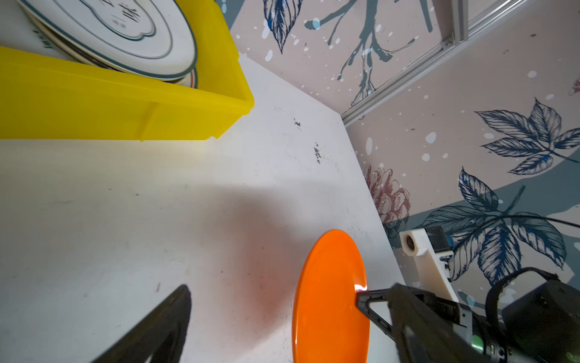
| real distance the yellow plastic bin at [94, 103] to the plain orange plate at [329, 299] (cm) | 28 |
| the yellow plastic bin at [94, 103] observed depth (cm) | 16 |
| more distant of the spot at [516, 102] / the plain orange plate at [329, 299] | spot at [516, 102] |
| the spot at [496, 29] behind the spot at [67, 328] (depth) (cm) | 43 |
| the spot at [496, 29] / the spot at [429, 171] distance (cm) | 41 |
